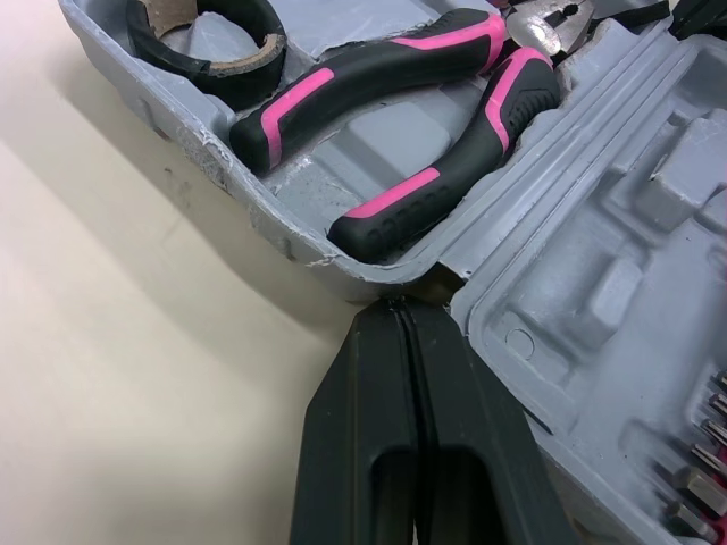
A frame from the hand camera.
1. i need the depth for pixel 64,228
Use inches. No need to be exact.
4
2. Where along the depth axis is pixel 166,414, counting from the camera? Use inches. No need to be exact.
4
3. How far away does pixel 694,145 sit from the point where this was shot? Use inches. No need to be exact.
6
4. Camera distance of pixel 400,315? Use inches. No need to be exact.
3
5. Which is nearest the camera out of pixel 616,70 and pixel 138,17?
pixel 138,17
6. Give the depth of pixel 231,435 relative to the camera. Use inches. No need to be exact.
4
